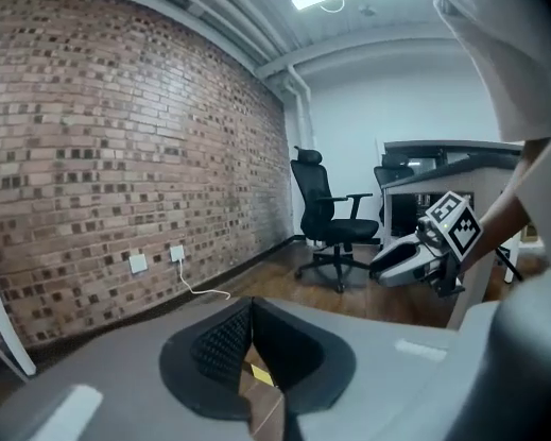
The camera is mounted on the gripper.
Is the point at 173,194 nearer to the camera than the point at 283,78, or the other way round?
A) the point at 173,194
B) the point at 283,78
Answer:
A
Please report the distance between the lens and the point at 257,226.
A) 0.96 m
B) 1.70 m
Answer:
B
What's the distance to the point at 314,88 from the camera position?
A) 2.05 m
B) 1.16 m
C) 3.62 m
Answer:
A
